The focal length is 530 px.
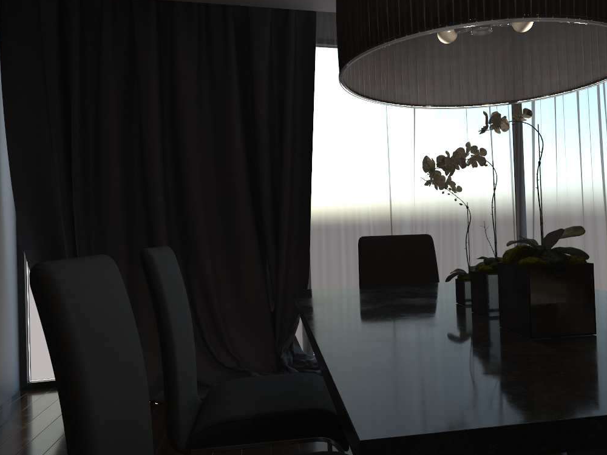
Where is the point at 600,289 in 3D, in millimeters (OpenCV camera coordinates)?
(2640, 553, 4523)

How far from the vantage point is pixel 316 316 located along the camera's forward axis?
1.49 m

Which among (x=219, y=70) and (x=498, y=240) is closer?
(x=219, y=70)

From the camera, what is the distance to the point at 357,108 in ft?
13.6

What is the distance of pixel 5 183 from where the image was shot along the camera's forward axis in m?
3.64

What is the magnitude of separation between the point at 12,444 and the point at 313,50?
2.99 meters

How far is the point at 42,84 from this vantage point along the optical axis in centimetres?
371

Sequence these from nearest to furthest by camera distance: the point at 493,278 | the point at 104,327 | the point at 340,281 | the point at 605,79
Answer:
the point at 104,327 → the point at 493,278 → the point at 605,79 → the point at 340,281

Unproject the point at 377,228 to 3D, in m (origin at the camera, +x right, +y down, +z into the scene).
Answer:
(0.58, 0.01, 4.18)

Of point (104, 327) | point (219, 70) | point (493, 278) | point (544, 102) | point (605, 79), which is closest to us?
point (104, 327)

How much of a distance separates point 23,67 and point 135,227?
1249 millimetres

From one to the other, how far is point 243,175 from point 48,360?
1834 mm

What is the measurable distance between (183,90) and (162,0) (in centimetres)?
66

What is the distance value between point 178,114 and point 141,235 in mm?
855

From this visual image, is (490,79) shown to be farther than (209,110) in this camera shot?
No

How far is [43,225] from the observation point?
3.70 meters

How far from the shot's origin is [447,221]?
4267 millimetres

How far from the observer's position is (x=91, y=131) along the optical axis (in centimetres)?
370

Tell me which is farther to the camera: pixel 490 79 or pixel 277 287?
pixel 277 287

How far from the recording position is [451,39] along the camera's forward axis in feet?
3.84

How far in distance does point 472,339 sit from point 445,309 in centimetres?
42

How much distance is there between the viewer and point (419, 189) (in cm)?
423

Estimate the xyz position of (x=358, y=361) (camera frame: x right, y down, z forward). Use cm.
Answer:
(10, 24, 96)
